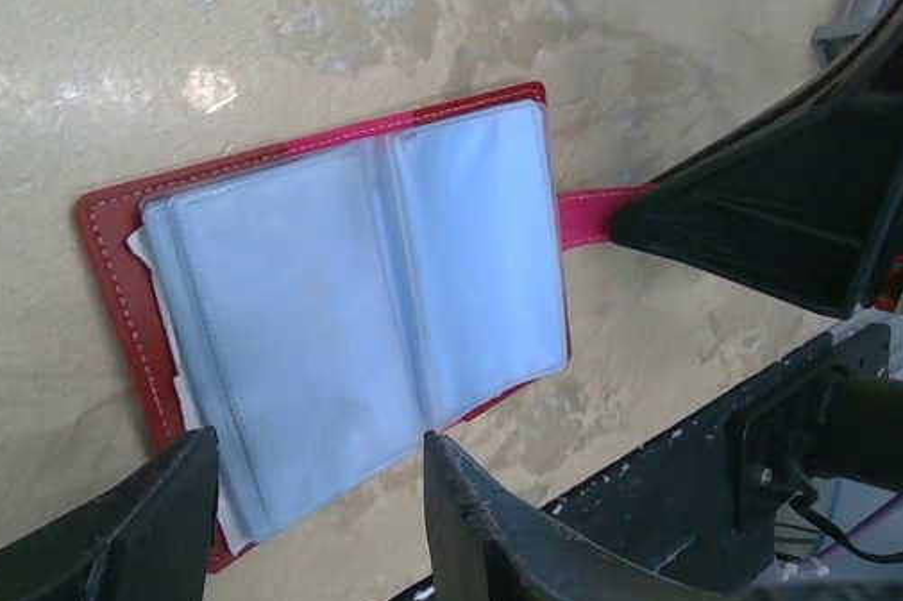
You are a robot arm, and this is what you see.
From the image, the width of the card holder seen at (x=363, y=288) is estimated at 92 mm.
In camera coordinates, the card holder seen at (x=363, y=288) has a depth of 198 mm.
